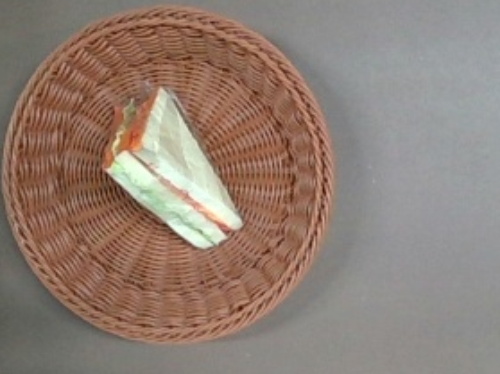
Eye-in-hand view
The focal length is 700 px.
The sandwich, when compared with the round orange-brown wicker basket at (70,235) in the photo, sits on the right.
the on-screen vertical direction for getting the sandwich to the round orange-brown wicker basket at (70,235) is down
